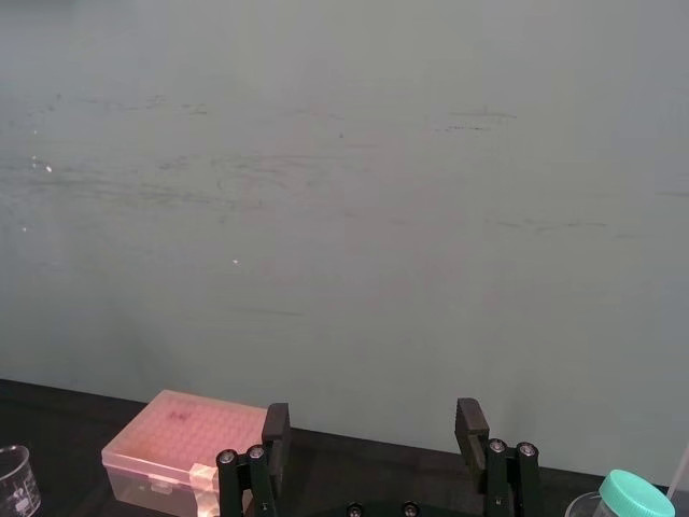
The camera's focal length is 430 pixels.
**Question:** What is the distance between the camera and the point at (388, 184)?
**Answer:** About 60.5 cm.

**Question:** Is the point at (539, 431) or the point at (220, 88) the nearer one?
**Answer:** The point at (220, 88).

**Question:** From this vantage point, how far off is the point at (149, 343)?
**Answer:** About 81.1 cm.

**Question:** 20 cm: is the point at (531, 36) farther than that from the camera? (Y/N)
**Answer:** Y.

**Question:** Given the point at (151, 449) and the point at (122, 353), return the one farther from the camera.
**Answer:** The point at (122, 353).

